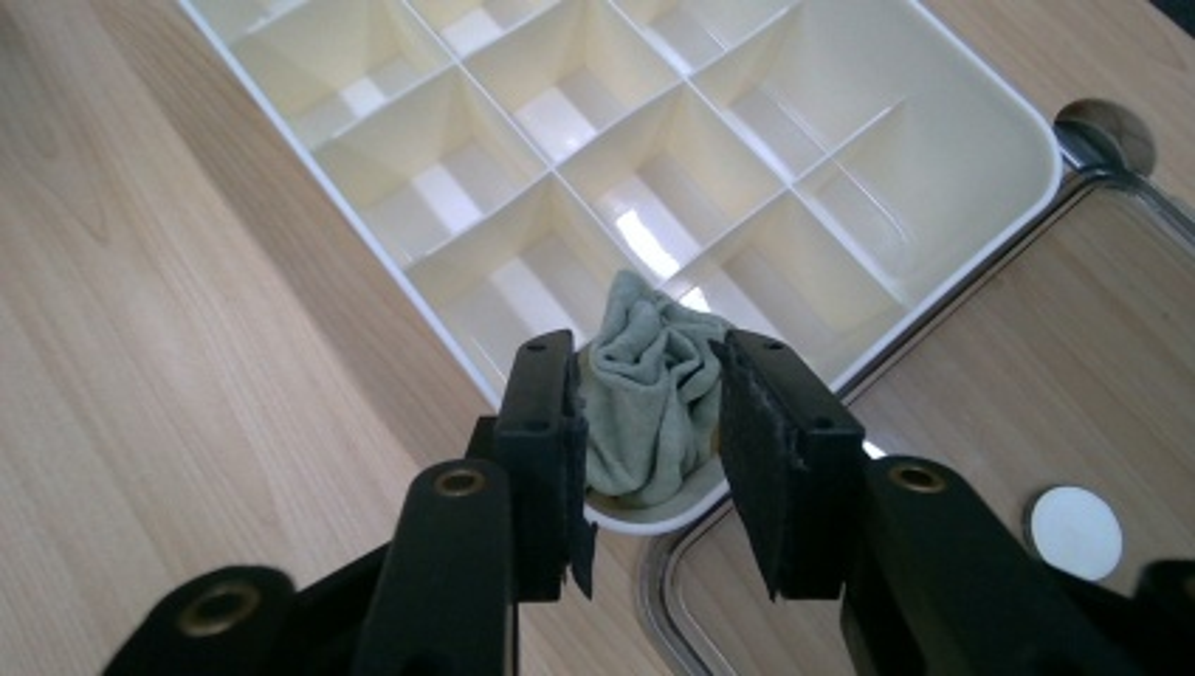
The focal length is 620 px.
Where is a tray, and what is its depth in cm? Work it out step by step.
Location: (985, 156)
Edge pixels: (339, 199), (1049, 199)
Apparent size = 1049 - 339 = 710 px
Real size: about 25.1 cm
Distance from the camera = focal length * real size / apparent size = 620 * 25.1 / 710 = 21.9 cm
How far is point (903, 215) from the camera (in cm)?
25.8
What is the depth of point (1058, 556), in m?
0.232
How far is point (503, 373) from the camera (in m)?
0.244
